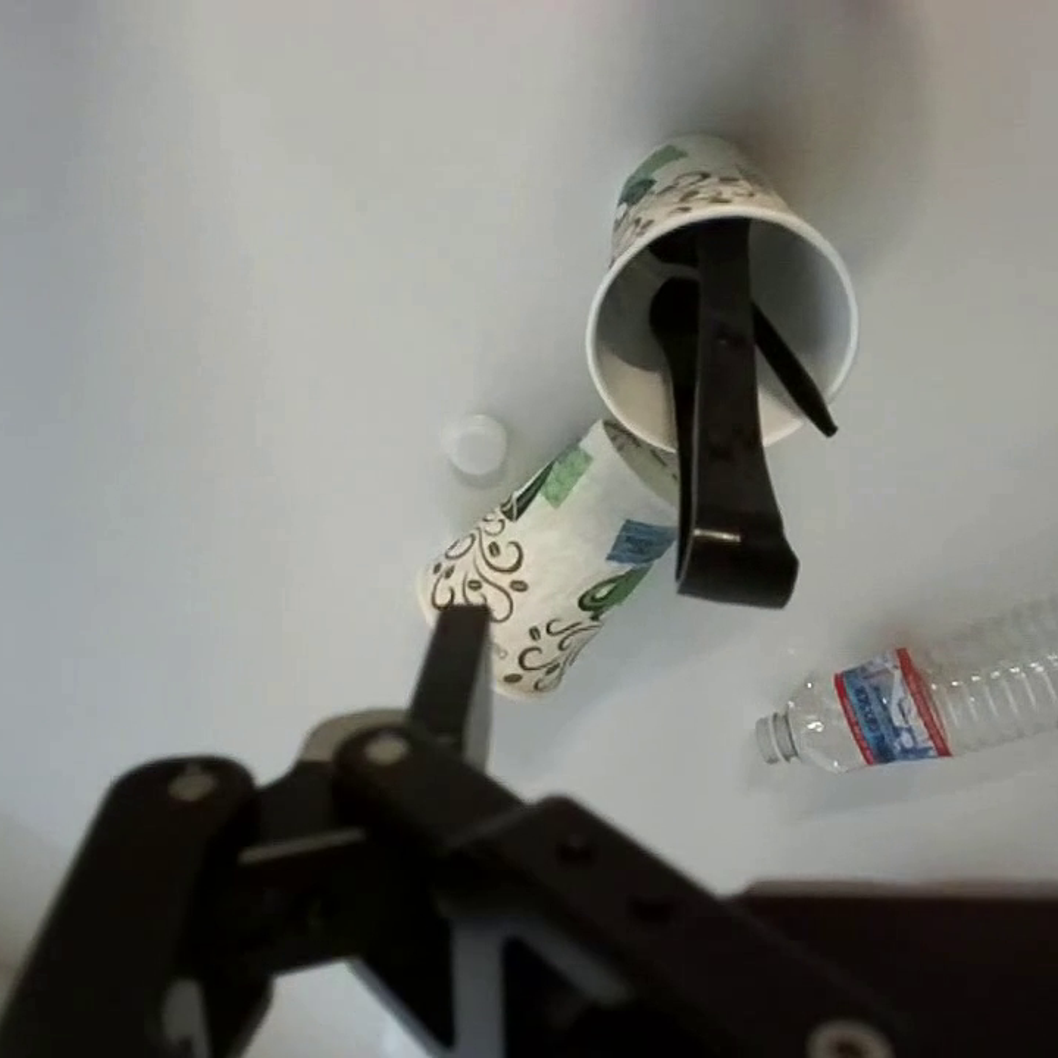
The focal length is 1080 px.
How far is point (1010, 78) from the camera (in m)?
0.411
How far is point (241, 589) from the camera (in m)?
0.570
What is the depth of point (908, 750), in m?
0.546
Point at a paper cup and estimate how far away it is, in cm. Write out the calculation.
Position in the image: (557, 553)
Endpoints: (507, 499), (613, 605)
Span in the image = √((613 − 507)² + (605 − 499)²) = 150 px
Physical span ≈ 6.7 cm
Distance = focal length × physical span ÷ span in the image = 1080 × 6.7 ÷ 150 = 48.2 cm
